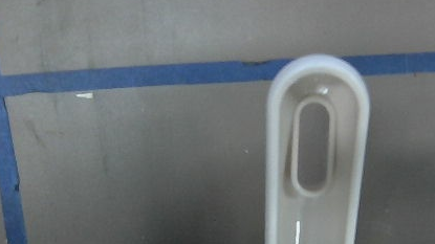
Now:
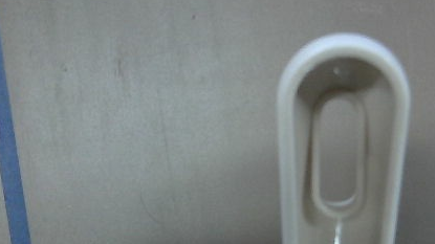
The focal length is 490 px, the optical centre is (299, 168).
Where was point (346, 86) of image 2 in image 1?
moved
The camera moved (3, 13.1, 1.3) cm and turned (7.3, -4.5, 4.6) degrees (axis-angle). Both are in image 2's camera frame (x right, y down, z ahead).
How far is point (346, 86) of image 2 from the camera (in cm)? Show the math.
In image 1: it moved, so can't triangulate
Depth by eye ≈ 13.9 cm
